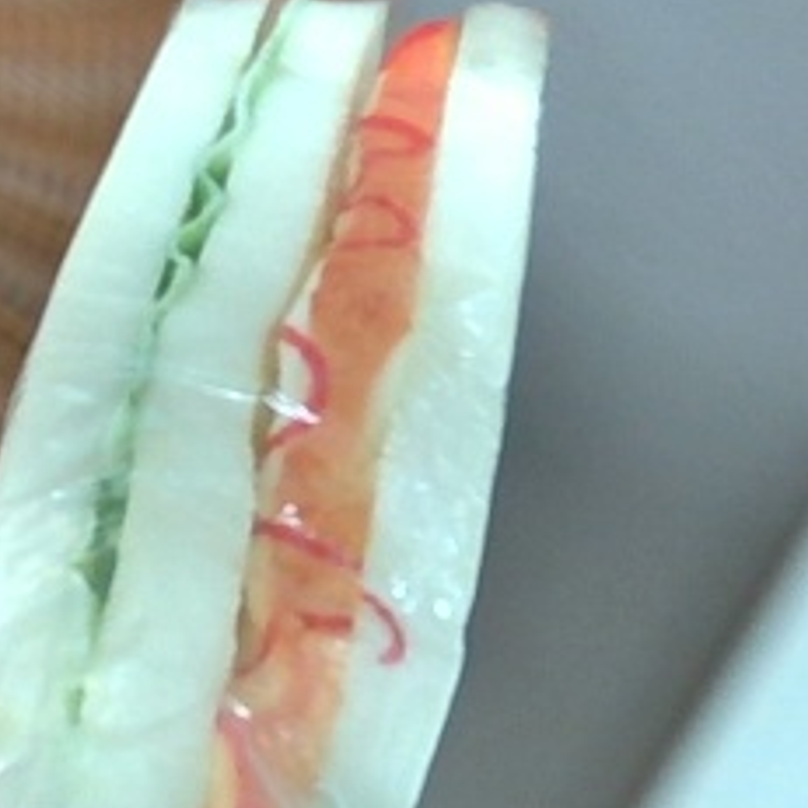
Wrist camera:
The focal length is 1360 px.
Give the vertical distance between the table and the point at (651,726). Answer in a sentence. The point at (651,726) is 0.0 cm above the table.
